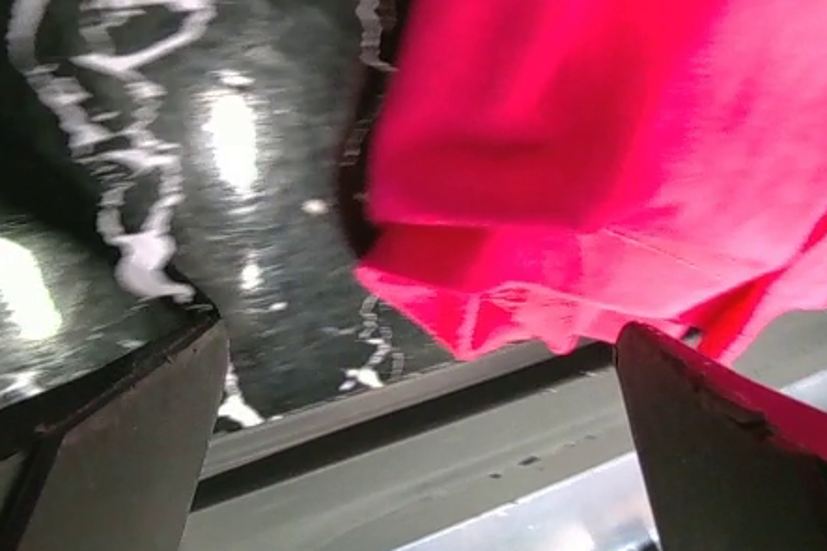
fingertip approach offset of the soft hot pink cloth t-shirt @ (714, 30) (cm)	1.0
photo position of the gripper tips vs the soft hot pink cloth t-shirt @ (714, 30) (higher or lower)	lower
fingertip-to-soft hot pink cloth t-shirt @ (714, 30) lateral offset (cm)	right: 4.4
